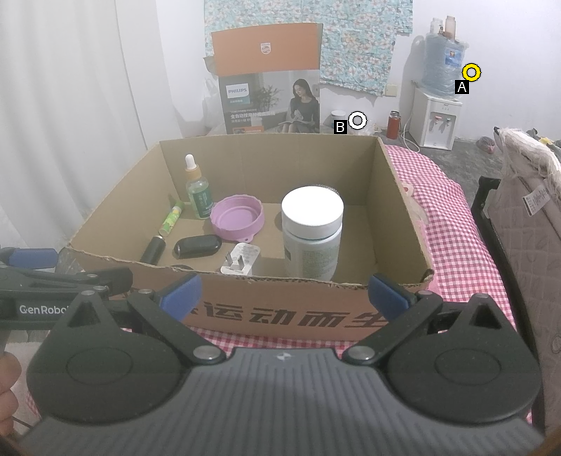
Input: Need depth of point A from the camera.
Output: Estimated at 46.6 in.
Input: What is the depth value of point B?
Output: Estimated at 61.5 in.
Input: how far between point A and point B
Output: roughly 35.8 in
